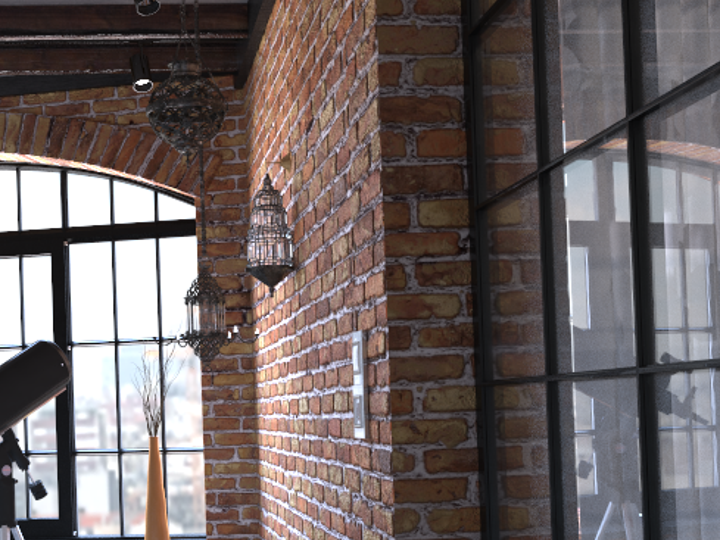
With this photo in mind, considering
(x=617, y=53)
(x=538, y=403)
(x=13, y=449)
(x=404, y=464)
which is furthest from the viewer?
(x=13, y=449)

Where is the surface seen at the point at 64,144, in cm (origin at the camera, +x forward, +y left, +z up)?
(592, 135, 57)

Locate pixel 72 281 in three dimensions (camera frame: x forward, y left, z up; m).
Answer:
(43.65, 9.71, -0.37)

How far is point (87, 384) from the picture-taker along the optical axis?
43.4 m

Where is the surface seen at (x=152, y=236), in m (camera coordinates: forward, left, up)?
(6.14, 0.98, 0.16)

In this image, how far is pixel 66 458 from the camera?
606 cm

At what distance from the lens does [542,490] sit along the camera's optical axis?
246 cm

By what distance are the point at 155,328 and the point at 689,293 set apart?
42.6 m

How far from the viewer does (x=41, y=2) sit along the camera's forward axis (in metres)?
4.97

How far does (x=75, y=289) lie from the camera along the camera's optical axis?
43669 millimetres

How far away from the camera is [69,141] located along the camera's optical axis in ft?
19.4

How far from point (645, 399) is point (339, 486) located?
166 cm

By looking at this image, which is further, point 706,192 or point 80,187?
point 80,187

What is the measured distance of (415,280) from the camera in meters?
2.87

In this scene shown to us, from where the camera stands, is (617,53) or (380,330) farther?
(380,330)

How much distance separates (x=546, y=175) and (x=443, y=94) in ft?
1.84

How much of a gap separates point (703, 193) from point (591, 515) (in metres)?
0.66

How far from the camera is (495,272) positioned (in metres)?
2.75

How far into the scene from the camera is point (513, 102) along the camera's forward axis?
263 centimetres

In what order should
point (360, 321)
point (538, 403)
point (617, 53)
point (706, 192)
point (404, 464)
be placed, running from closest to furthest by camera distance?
point (706, 192) < point (617, 53) < point (538, 403) < point (404, 464) < point (360, 321)

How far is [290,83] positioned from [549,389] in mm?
2149

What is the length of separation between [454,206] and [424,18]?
0.42m
